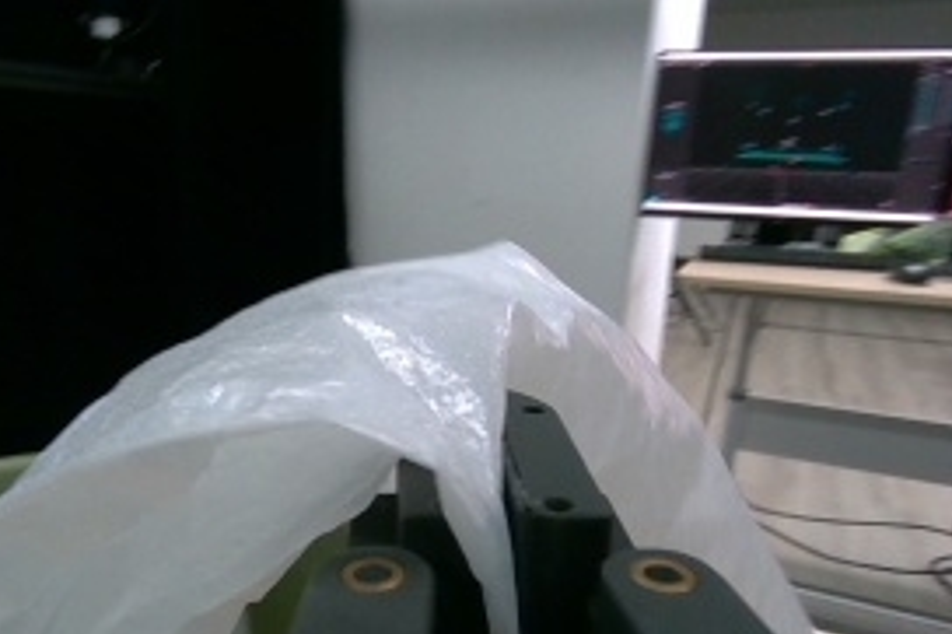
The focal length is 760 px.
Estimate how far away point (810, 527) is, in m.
2.041
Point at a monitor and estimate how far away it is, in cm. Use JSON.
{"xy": [796, 134], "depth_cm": 163.8}
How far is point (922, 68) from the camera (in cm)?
152.6
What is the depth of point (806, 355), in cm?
372.6
